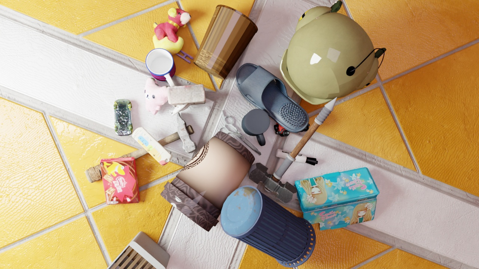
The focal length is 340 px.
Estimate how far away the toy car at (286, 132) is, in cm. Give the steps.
Endpoints: (273, 127), (308, 128)
True size ≈ 10.2 cm
Size in pixels = √((308 − 273)² + (128 − 127)²) = 35 px
Depth = focal length × true size / size in pixels = 340 × 10.2 / 35 = 99.1 cm
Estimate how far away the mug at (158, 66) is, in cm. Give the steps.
Endpoints: (160, 48), (160, 81)
True size ≈ 9.2 cm
Size in pixels = 81 − 48 = 33 px
Depth = focal length × true size / size in pixels = 340 × 9.2 / 33 = 94.8 cm
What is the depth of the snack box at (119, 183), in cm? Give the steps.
Endpoints: (117, 158), (122, 203)
True size ≈ 12.6 cm
Size in pixels = √((122 − 117)² + (203 − 158)²) = 45 px
Depth = focal length × true size / size in pixels = 340 × 12.6 / 45 = 95.2 cm
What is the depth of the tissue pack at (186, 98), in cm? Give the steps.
Endpoints: (167, 99), (205, 99)
True size ≈ 10.0 cm
Size in pixels = 205 − 167 = 38 px
Depth = focal length × true size / size in pixels = 340 × 10.0 / 38 = 89.5 cm
